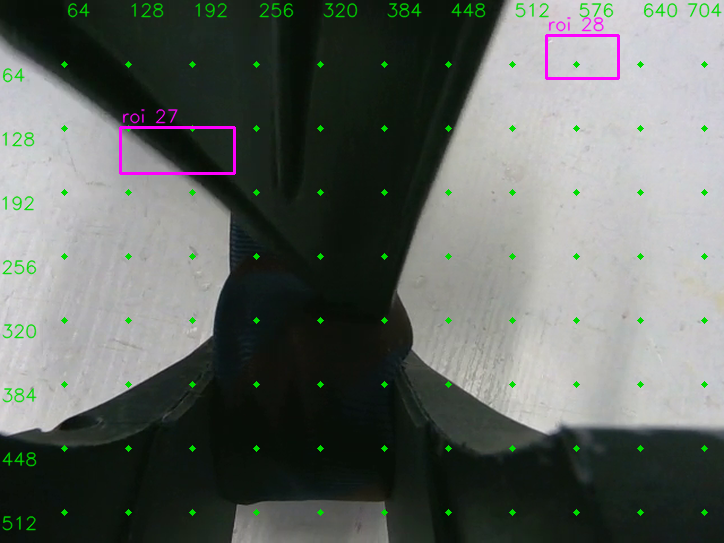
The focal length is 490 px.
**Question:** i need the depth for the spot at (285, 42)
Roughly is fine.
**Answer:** Around 7 centimetres

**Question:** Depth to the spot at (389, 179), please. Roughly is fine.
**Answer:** Around 8 centimetres

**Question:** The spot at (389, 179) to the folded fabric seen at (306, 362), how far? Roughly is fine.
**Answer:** Around 5 centimetres

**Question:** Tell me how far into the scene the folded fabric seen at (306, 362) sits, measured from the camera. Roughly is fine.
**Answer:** Around 10 centimetres

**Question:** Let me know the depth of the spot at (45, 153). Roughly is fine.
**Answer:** Around 15 centimetres

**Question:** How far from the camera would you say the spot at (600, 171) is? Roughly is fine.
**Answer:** Around 17 centimetres

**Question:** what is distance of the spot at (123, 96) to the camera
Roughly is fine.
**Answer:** Around 7 centimetres

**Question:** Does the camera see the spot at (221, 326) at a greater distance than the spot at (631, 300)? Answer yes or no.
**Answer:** No

